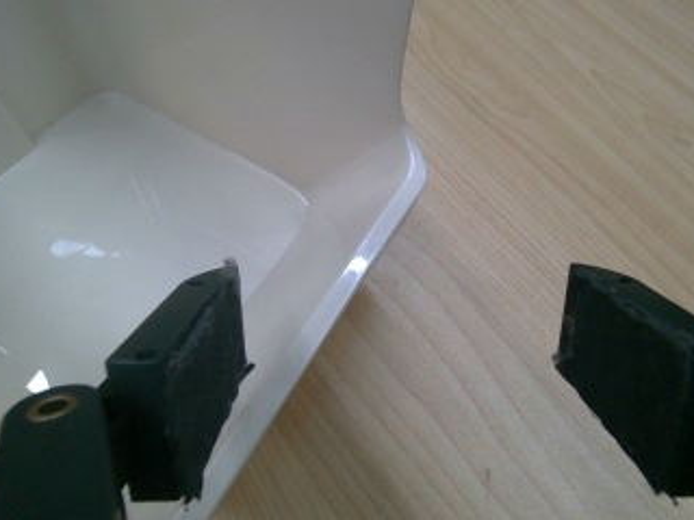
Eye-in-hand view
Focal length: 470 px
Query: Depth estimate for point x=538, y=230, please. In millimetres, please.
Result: 207 mm
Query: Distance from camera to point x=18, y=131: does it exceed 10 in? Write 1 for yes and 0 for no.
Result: 0
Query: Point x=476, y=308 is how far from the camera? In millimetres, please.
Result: 188 mm
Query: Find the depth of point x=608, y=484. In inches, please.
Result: 6.3 in
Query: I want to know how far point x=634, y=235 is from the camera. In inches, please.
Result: 8.2 in
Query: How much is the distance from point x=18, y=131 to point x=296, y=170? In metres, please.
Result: 0.112 m
